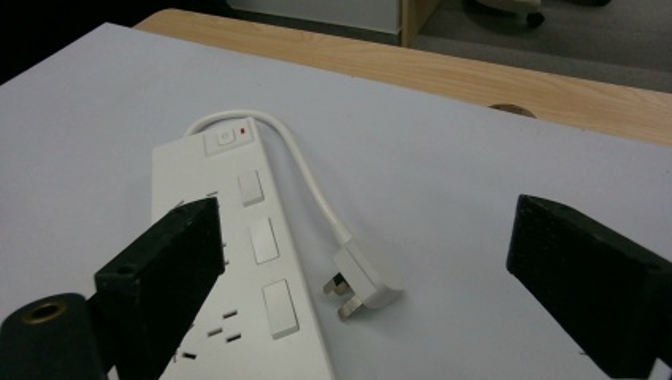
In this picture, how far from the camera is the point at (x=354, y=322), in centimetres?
Roughly 19.5 cm from the viewpoint.
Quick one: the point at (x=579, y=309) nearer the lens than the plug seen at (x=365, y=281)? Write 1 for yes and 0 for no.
1
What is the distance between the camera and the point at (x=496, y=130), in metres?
The point at (x=496, y=130) sits about 0.272 m away.
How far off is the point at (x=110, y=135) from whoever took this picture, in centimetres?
About 33.3 cm from the camera.
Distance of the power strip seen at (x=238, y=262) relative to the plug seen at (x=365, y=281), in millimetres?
Straight line: 76 mm.
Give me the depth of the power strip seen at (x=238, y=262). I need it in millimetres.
200 mm or so.
